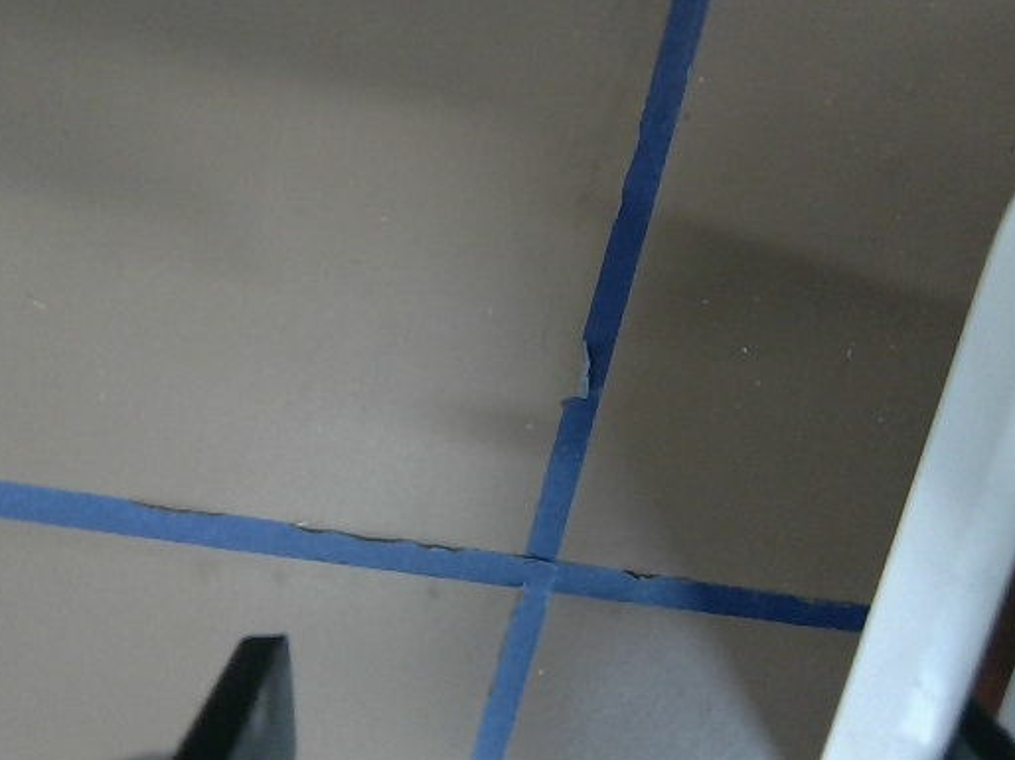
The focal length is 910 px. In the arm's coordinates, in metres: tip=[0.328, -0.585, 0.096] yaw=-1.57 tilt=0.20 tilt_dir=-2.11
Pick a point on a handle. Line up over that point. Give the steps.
Handle: pixel (986, 492)
Spot straight below the gripper: (479, 455)
Gap right in the picture ≈ 0.058 m
Gap up in the picture ≈ 0.036 m (measured in the arm's xy plane; from this camera angle, the point appears below the landing spot)
Picture right, in the arm's axes = (cos(yaw), sin(yaw)) = (cos(-1.57), sin(-1.57)) = (0.001, -1.000)
Picture up, in the arm's axes = (-sin(yaw), cos(yaw)) = (1.000, 0.001)
Move = gap right * picture right + gap up * picture up = 0.058 * (0.001, -1.000) + 0.036 * (1.000, 0.001) = (0.036, -0.058) m
Target = tip + move = (0.328, -0.585) + (0.036, -0.058) = (0.364, -0.643) m
Length of the move = sqrt(0.036^2 + (-0.058)^2) = 0.068 m
Lined up before the move (within 0.02 m)? 0.068 >= 0.02, so no
